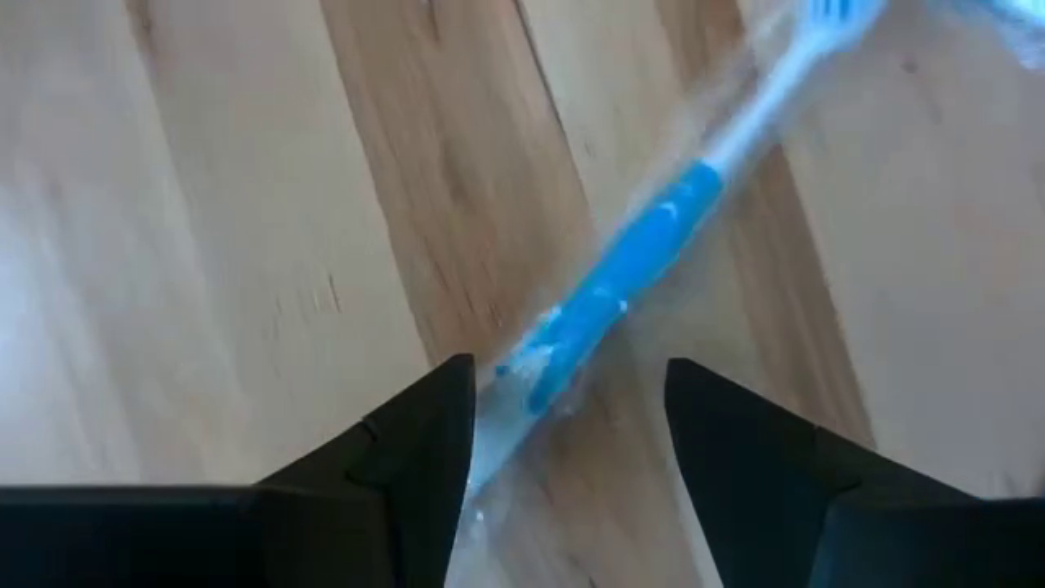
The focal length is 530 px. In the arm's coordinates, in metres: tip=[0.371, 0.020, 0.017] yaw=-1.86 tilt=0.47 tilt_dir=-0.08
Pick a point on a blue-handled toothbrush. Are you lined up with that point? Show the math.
Blue-handled toothbrush: pixel (557, 345)
Where the gripper would land: (575, 389)
Offset right in the image ≈ -0.003 m
Offset up in the image ≈ 0.010 m
Image right, in the arm's axes = (cos(yaw), sin(yaw)) = (cos(-1.86), sin(-1.86)) = (-0.285, -0.958)
Image up, in the arm's axes = (-sin(yaw), cos(yaw)) = (0.958, -0.285)
Move = offset right · image right + offset up · image up = -0.003 · (-0.285, -0.958) + 0.010 · (0.958, -0.285) = (0.010, 0.000) m
Target = tip + move = (0.371, 0.020) + (0.010, 0.000) = (0.381, 0.020) m
Length of the move = √(0.010² + 0.000²) = 0.010 m
Lined up (within 0.02 m)? 0.010 < 0.02, so yes
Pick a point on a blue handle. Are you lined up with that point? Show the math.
Blue handle: pixel (640, 255)
Where the gripper would land: (575, 389)
Offset right in the image ≈ 0.015 m
Offset up in the image ≈ 0.028 m
Image right, in the arm's axes = (cos(yaw), sin(yaw)) = (cos(-1.86), sin(-1.86)) = (-0.285, -0.958)
Image up, in the arm's axes = (-sin(yaw), cos(yaw)) = (0.958, -0.285)
Move = offset right · image right + offset up · image up = 0.015 · (-0.285, -0.958) + 0.028 · (0.958, -0.285) = (0.023, -0.022) m
Target = tip + move = (0.371, 0.020) + (0.023, -0.022) = (0.394, -0.002) m
Length of the move = √(0.023² + (-0.022)²) = 0.032 m
Lined up (within 0.02 m)? 0.032 ≥ 0.02, so no
